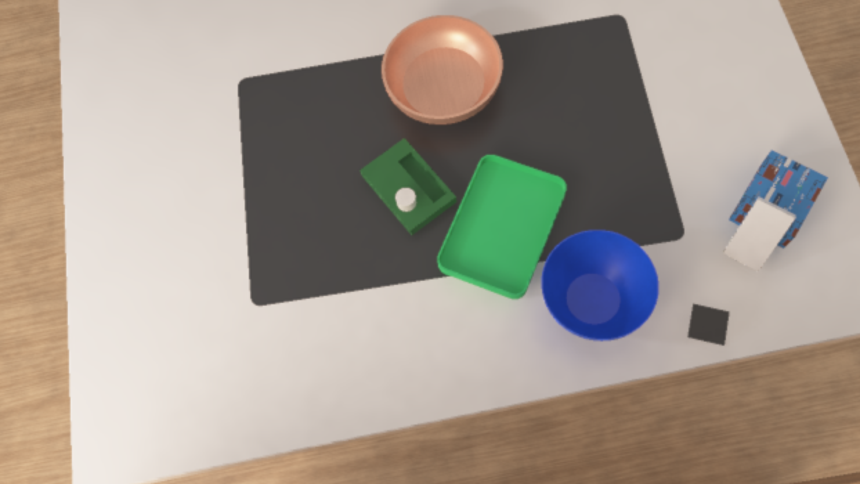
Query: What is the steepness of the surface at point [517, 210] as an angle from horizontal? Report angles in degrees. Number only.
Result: 0
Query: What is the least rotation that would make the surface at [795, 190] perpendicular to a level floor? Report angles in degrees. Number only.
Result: 90
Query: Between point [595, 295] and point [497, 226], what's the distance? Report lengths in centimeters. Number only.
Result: 17
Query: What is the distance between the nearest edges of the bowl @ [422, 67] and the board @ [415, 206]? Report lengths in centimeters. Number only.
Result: 3
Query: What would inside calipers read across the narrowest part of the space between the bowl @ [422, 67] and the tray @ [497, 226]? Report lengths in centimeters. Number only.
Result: 6
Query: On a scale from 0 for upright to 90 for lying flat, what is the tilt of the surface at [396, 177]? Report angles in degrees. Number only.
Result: 90
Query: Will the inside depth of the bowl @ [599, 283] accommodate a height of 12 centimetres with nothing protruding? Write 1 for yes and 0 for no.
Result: 0
